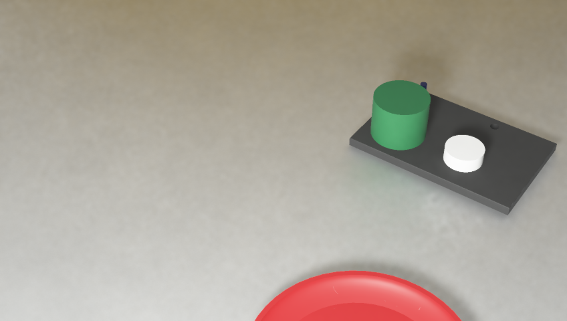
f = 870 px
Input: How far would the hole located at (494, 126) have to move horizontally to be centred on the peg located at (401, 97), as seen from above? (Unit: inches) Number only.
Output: 3
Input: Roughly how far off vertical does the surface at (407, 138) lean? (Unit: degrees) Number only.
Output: 0
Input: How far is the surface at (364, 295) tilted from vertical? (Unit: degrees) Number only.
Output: 65
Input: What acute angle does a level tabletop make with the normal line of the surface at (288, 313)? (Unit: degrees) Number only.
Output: 61
